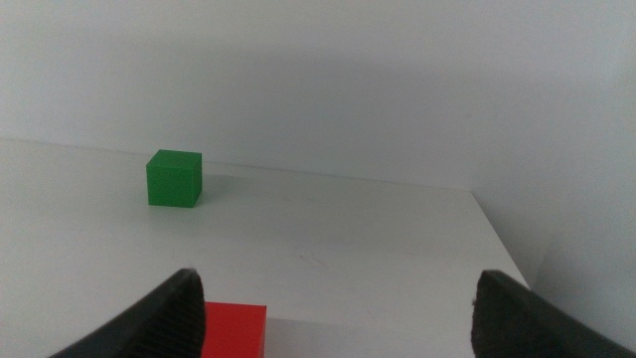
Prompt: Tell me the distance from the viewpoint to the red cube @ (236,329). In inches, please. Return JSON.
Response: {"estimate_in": 11.3}

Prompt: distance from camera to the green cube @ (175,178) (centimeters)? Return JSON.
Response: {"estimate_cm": 51.8}

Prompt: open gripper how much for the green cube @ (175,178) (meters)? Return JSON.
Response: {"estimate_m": 0.063}

